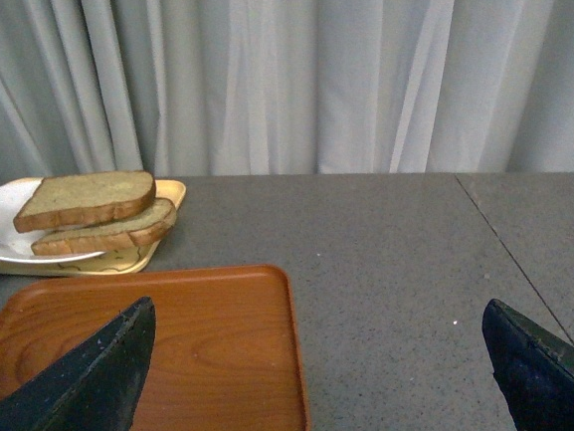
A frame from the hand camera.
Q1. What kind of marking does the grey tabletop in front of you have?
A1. Small, fine speckles

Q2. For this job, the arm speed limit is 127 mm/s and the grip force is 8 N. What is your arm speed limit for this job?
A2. My arm speed limit for this job is 127 mm/s.

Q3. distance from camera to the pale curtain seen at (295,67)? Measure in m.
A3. Approximately 0.608 m.

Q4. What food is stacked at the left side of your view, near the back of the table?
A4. Slices of bread

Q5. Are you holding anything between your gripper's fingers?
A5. No, there is nothing between my gripper's fingers.

